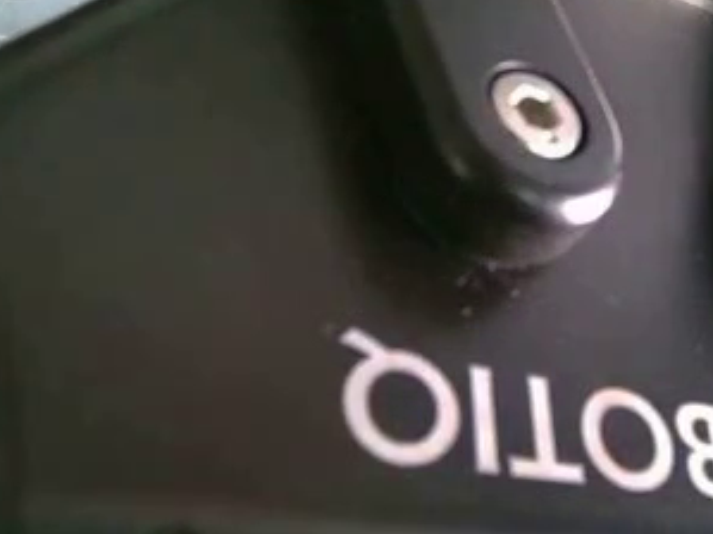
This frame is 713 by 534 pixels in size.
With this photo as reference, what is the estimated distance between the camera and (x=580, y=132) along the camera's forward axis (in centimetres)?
7.4

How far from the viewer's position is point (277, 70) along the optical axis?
76mm

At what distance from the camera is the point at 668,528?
0.07 meters

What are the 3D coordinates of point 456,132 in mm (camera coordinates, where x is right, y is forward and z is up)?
(7, 69, 10)

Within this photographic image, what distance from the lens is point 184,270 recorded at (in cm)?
6.6

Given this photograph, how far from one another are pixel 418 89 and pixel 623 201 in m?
0.02

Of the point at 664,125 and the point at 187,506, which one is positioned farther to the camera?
the point at 664,125

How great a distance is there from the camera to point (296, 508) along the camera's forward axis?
0.197 ft

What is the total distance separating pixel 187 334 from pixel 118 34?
0.03m

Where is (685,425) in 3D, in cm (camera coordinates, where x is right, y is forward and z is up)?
(2.6, 7.2, -1.3)

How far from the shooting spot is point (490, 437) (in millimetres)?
67

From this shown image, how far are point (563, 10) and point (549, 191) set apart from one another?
3.1 cm

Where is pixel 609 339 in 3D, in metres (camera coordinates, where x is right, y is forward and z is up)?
(0.020, 0.074, -0.006)

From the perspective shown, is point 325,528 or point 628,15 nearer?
point 325,528

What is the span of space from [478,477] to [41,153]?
0.120ft

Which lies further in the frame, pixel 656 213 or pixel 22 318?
pixel 656 213

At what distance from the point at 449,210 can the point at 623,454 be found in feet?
0.07

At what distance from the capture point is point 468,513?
0.06 metres

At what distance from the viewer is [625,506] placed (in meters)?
0.07

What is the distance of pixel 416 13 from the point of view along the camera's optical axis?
7.4 cm

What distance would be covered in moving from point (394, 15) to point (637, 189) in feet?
0.09
